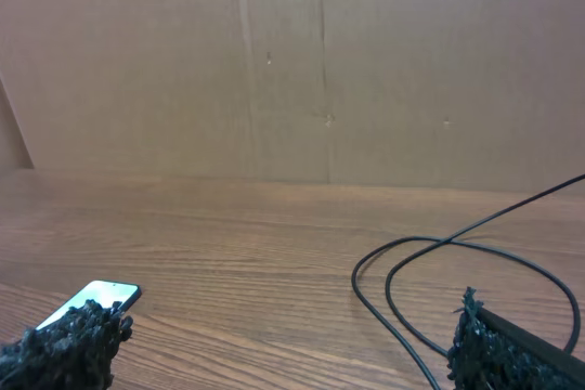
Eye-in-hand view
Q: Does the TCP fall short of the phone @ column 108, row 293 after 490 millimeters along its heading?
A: no
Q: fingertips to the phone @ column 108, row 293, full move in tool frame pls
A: 213 millimeters to the left, 205 millimeters down, 250 millimeters forward
